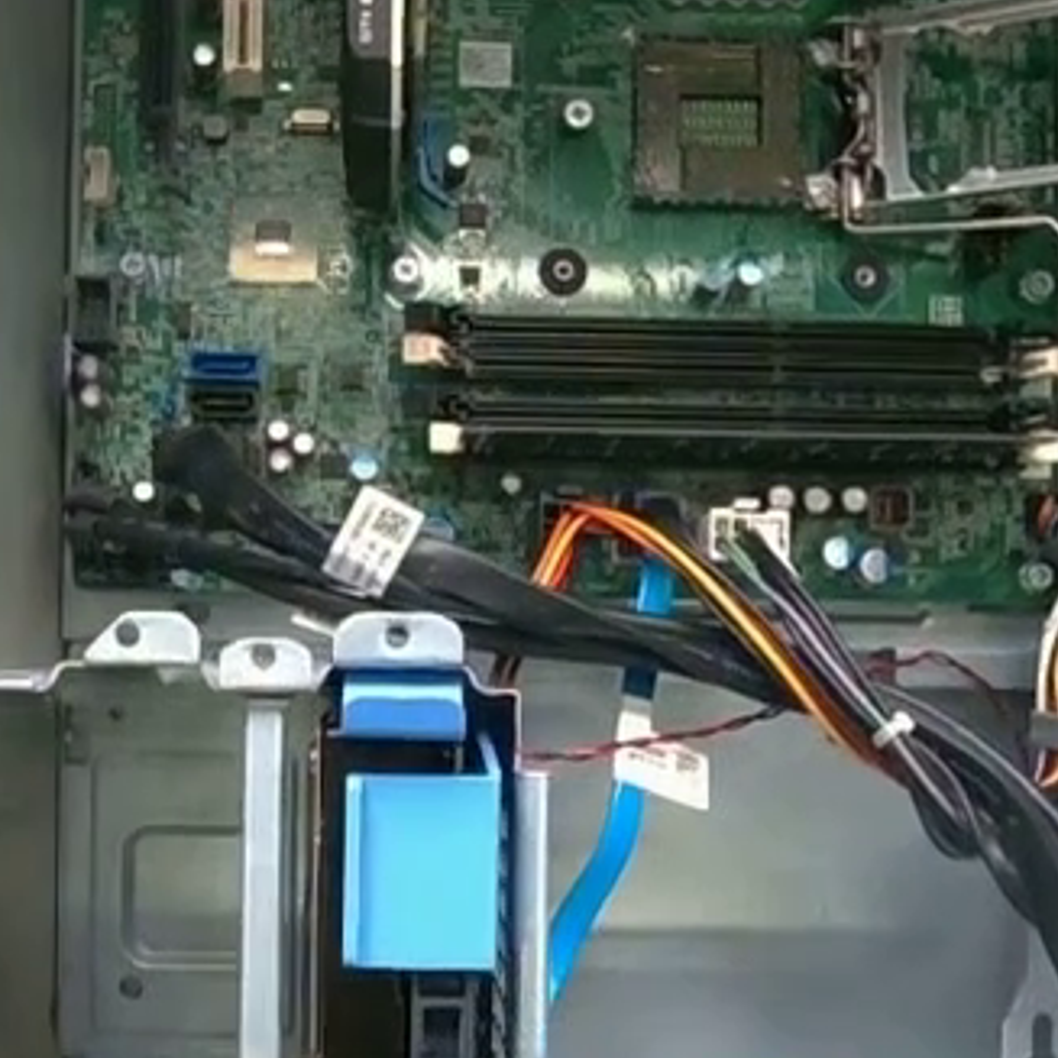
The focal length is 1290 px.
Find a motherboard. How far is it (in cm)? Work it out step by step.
Position in the image: (467, 150)
Opposite edges: (79, 236), (1053, 236)
Span in pixels = 1053 - 79 = 974 px
Physical span: about 24.0 cm
Distance from the camera = focal length * physical span / span in pixels = 1290 * 24.0 / 974 = 31.8 cm
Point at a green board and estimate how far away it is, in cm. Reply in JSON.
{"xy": [538, 53], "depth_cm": 31.6}
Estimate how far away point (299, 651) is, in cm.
17.2
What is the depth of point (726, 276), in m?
0.310
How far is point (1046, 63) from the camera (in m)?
0.315
